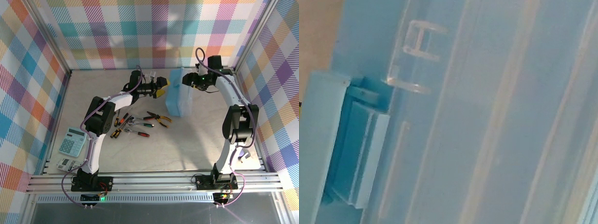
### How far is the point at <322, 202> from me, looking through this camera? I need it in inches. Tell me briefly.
Estimated at 4.2in.

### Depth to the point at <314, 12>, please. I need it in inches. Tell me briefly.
The point at <314, 12> sits about 15.6in away.

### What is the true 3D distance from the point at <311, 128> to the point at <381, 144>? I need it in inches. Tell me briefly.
Around 0.9in.

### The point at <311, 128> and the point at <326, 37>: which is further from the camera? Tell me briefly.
The point at <326, 37>.

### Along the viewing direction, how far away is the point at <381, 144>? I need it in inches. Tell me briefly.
3.8in from the camera.

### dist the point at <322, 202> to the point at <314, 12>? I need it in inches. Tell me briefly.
Estimated: 13.2in.

